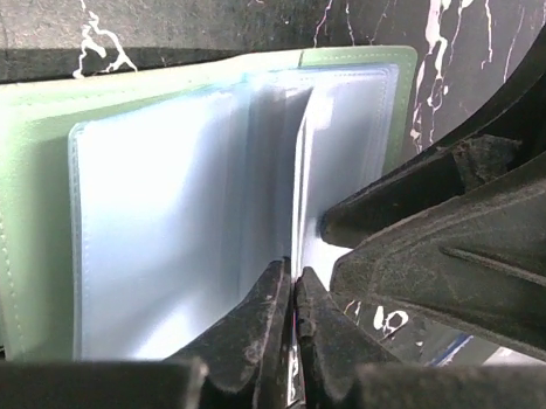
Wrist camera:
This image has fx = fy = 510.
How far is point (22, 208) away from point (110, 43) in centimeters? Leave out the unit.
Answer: 4.4
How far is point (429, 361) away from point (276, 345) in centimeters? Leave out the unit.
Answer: 31.6
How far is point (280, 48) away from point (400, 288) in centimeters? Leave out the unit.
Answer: 8.4
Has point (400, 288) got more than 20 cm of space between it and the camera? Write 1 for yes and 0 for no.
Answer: 0
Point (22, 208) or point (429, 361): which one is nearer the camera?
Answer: point (22, 208)
